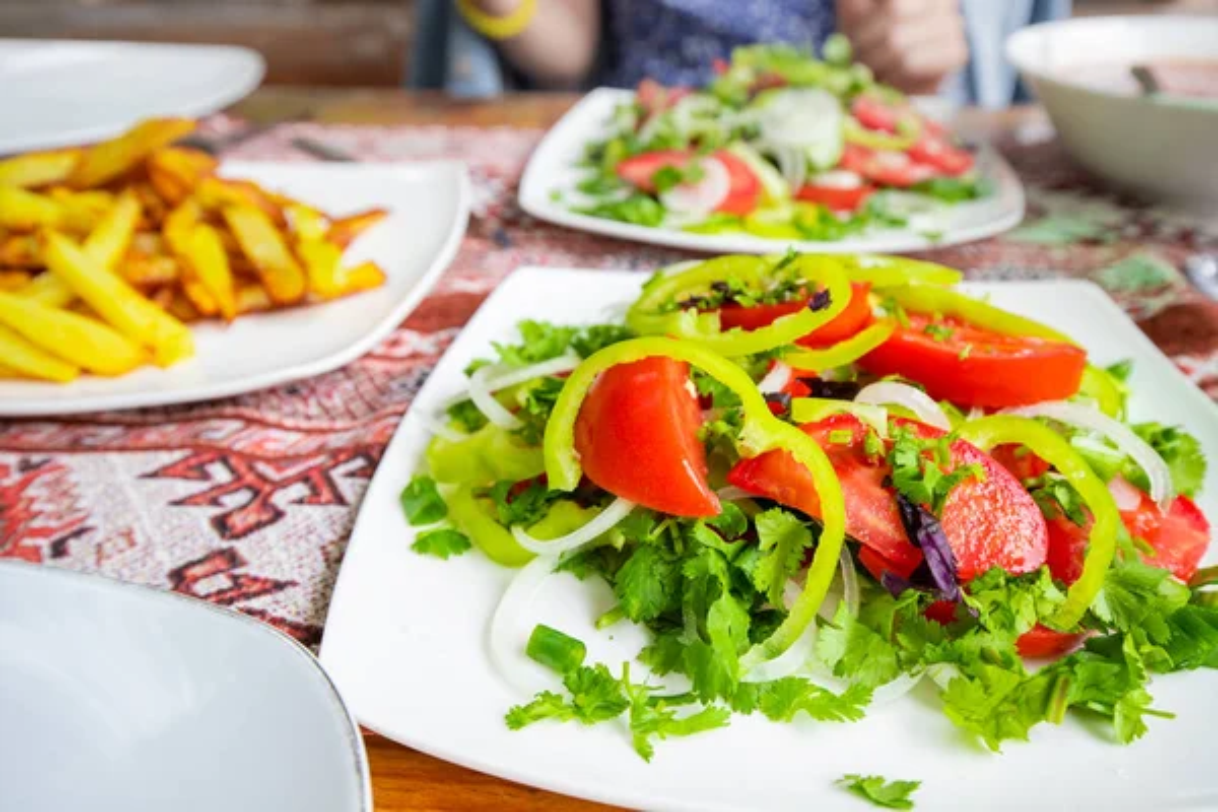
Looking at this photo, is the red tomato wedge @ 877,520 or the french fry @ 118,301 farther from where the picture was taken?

french fry

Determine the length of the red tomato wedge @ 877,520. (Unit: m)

0.081

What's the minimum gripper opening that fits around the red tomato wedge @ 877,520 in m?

0.038

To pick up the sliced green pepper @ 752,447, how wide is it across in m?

0.054

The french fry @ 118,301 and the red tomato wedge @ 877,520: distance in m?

0.272

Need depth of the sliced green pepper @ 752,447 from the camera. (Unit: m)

0.411

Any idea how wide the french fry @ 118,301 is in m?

0.014

